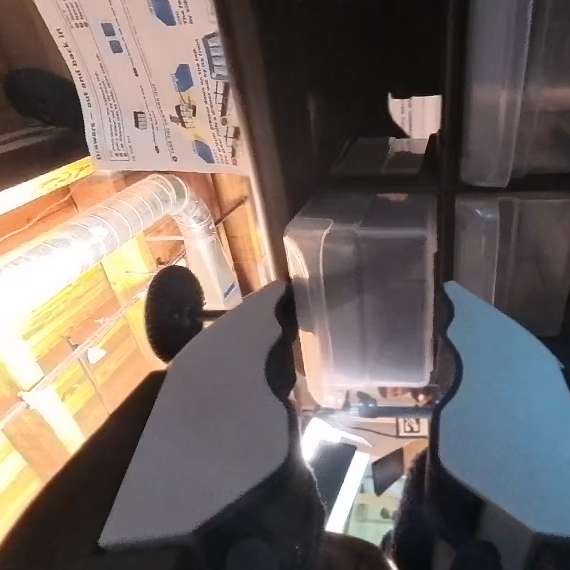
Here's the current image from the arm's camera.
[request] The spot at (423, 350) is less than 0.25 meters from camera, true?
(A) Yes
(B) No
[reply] (A)
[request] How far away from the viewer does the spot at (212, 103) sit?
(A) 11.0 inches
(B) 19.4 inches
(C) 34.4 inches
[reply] (B)
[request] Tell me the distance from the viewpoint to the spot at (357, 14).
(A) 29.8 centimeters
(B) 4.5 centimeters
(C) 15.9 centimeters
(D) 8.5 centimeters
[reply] (C)
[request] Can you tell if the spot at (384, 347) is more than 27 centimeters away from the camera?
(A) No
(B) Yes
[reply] (A)
